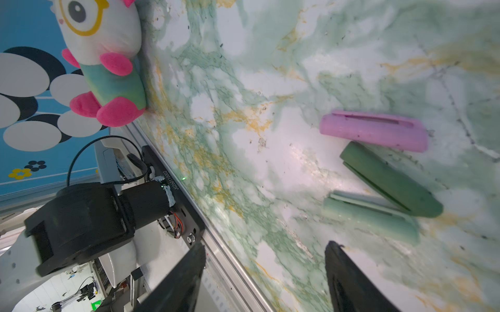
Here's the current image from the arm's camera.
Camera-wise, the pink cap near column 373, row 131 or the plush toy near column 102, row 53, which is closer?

The pink cap, by the look of it.

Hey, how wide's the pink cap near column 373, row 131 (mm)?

About 18 mm.

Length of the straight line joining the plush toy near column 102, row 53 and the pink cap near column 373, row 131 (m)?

Estimated: 0.317 m.

